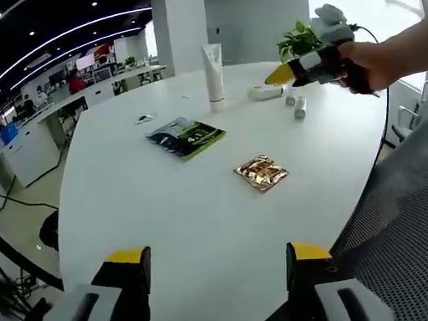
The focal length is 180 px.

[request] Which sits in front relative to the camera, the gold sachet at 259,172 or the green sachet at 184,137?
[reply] the gold sachet
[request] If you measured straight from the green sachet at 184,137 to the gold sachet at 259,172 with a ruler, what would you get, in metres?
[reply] about 0.177 m
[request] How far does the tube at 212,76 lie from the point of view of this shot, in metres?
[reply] about 0.403 m
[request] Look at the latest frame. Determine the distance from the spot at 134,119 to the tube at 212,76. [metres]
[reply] about 0.278 m
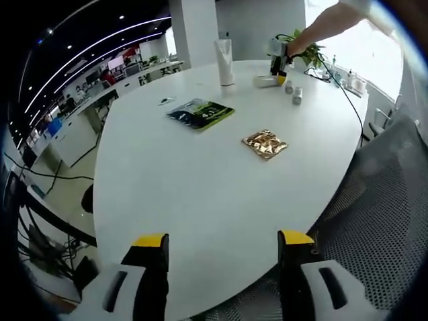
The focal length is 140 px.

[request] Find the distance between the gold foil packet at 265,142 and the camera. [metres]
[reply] about 0.239 m
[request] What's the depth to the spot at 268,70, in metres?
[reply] about 0.696 m
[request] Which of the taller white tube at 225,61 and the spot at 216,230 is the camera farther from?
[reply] the taller white tube at 225,61
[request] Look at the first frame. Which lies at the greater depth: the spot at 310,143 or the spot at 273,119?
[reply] the spot at 273,119
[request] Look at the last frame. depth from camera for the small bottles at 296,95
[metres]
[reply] about 0.338 m
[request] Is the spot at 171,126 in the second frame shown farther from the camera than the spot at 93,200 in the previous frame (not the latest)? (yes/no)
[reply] yes
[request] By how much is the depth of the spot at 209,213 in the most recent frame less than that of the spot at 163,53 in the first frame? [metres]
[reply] 2.318 m
